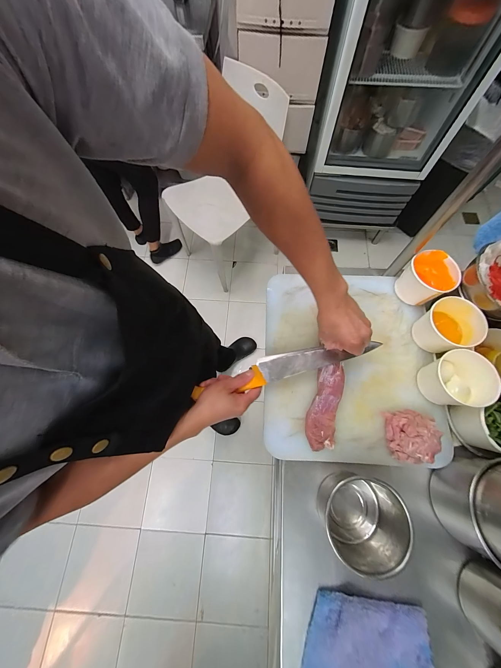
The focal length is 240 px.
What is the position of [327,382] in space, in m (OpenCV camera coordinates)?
(0.143, 0.091, 0.451)

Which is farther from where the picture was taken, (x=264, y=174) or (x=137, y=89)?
(x=264, y=174)

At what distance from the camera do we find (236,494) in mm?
1118

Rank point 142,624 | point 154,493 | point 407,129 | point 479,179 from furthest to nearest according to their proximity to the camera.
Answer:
1. point 154,493
2. point 407,129
3. point 142,624
4. point 479,179

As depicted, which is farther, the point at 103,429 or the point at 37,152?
the point at 103,429

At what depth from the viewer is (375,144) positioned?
1154 mm

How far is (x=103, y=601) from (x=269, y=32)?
234.2 cm

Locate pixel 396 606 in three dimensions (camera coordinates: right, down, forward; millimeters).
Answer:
(227, 424, 376)

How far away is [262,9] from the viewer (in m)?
0.85

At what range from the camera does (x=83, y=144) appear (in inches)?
7.29

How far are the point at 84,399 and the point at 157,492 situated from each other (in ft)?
4.44

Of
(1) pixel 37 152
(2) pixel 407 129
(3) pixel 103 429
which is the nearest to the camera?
(1) pixel 37 152

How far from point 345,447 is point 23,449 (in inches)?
17.53

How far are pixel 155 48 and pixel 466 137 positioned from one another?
5.488ft

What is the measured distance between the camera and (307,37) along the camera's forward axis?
883mm

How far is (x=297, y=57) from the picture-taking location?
3.104 ft

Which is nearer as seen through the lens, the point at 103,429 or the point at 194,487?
the point at 103,429

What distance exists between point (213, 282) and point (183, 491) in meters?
1.19

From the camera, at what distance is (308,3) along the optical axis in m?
0.81

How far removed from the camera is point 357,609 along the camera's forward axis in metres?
0.36

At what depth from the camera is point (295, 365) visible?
17.84 inches

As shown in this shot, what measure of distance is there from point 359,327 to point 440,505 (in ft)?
1.18

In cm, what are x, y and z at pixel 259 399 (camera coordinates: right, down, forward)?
(4.5, 34.6, 127.7)
